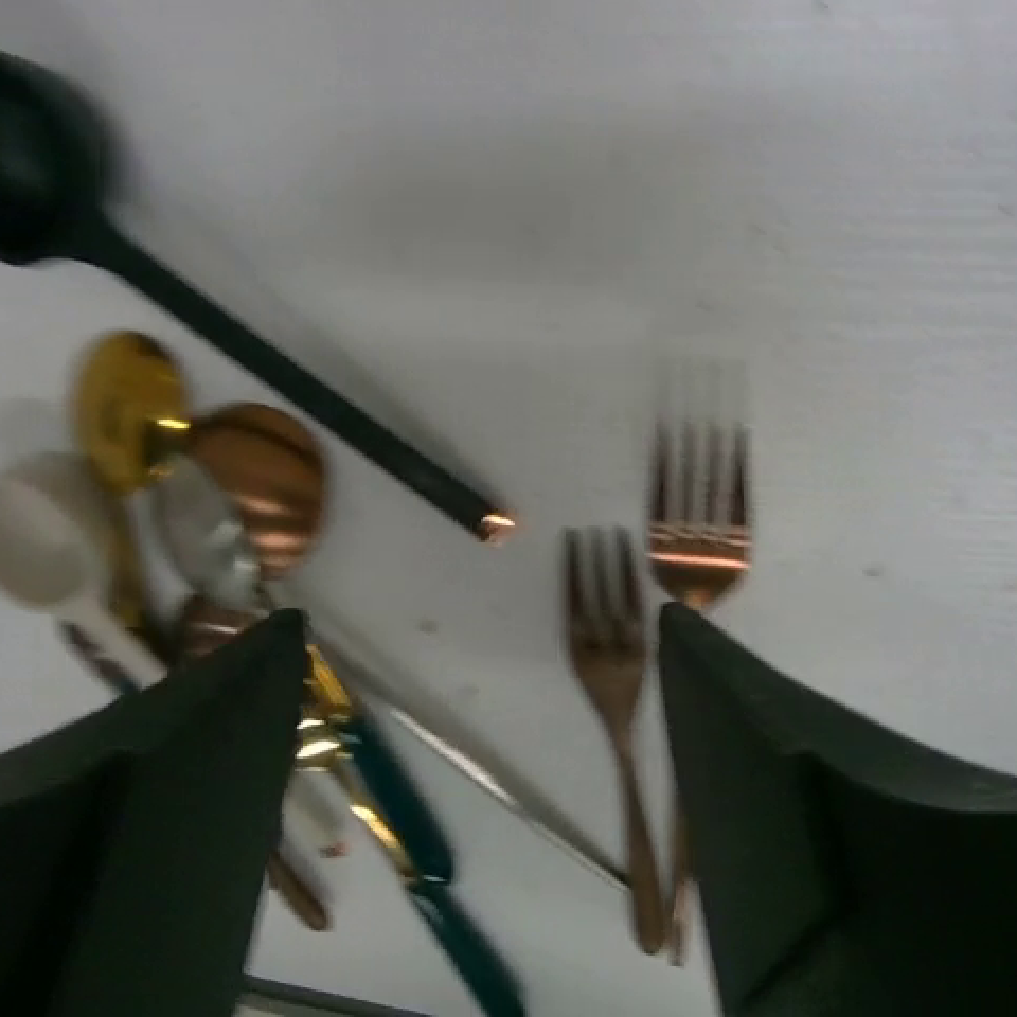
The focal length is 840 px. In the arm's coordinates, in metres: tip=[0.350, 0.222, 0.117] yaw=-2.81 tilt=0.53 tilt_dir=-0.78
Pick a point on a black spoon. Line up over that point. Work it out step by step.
Black spoon: pixel (5, 147)
Where the gripper would land: (571, 465)
Offset right in the image ≈ -0.131 m
Offset up in the image ≈ 0.081 m
Image right, in the arm's axes = (cos(yaw), sin(yaw)) = (cos(-2.81), sin(-2.81)) = (-0.946, -0.326)
Image up, in the arm's axes = (-sin(yaw), cos(yaw)) = (0.326, -0.946)
Move = offset right × image right + offset up × image up = -0.131 × (-0.946, -0.326) + 0.081 × (0.326, -0.946) = (0.150, -0.034) m
Target = tip + move = (0.350, 0.222) + (0.150, -0.034) = (0.500, 0.188) m
Distance to move = √(0.150² + (-0.034)²) = 0.154 m
Lined up to begin with (within 0.02 m)? 0.154 ≥ 0.02, so no
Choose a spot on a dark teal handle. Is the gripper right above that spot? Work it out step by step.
Dark teal handle: pixel (401, 804)
Where the gripper would land: (571, 465)
Offset right in the image ≈ -0.060 m
Offset up in the image ≈ -0.131 m
Image right, in the arm's axes = (cos(yaw), sin(yaw)) = (cos(-2.81), sin(-2.81)) = (-0.946, -0.326)
Image up, in the arm's axes = (-sin(yaw), cos(yaw)) = (0.326, -0.946)
Move = offset right × image right + offset up × image up = -0.060 × (-0.946, -0.326) + (-0.131) × (0.326, -0.946) = (0.014, 0.143) m
Target = tip + move = (0.350, 0.222) + (0.014, 0.143) = (0.364, 0.365) m
Distance to move = √(0.014² + 0.143²) = 0.144 m
Lined up (within 0.02 m)? 0.144 ≥ 0.02, so no
